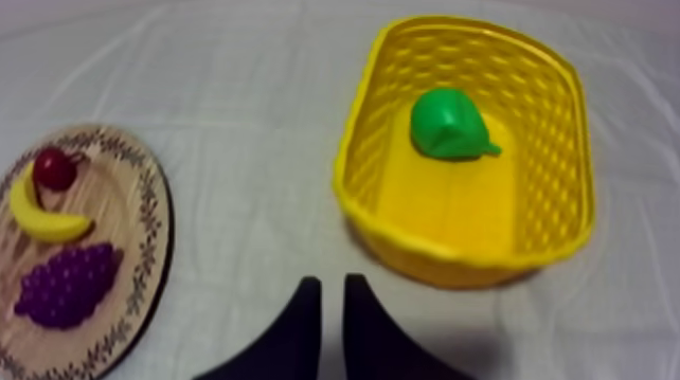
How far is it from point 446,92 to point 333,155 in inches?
4.83

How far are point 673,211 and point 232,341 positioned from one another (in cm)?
47.0

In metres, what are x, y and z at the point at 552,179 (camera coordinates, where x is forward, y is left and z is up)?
(0.311, -0.177, 0.009)

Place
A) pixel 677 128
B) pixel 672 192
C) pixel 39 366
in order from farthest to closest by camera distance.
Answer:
pixel 677 128
pixel 672 192
pixel 39 366

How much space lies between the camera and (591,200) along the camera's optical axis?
25.0cm

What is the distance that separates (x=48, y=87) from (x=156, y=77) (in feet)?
0.653

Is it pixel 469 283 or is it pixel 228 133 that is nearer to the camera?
pixel 469 283

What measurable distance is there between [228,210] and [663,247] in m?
0.445

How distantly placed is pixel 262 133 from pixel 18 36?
1.933 feet

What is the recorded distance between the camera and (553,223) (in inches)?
11.44

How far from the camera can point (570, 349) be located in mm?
295

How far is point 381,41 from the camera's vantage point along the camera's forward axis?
1.020ft

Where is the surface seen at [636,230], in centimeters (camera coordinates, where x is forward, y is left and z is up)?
(34.1, -30.3, -4.1)

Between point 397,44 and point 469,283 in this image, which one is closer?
point 469,283

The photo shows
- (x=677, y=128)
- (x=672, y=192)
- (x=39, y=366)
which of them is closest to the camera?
(x=39, y=366)

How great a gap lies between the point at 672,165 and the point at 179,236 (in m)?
0.550

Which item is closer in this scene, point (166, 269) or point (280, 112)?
point (166, 269)

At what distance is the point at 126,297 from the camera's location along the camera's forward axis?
326 mm

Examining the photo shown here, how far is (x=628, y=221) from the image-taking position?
0.346 metres

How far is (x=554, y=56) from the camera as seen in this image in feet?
1.023

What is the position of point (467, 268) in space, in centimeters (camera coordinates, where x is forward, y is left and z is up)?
(23.9, -7.7, -4.8)

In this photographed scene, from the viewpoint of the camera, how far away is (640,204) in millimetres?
353

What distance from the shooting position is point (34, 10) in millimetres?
542
